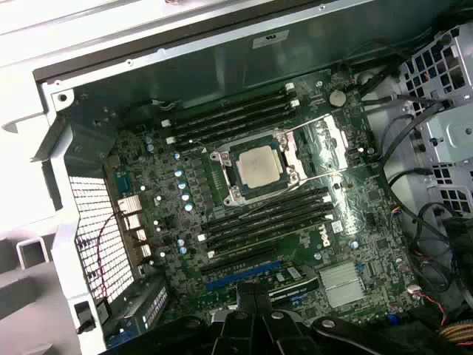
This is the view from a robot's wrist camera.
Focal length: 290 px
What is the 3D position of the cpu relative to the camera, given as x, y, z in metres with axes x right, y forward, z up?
(0.032, 0.356, 0.018)

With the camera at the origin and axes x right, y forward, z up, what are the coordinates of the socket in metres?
(-0.015, 0.358, 0.027)

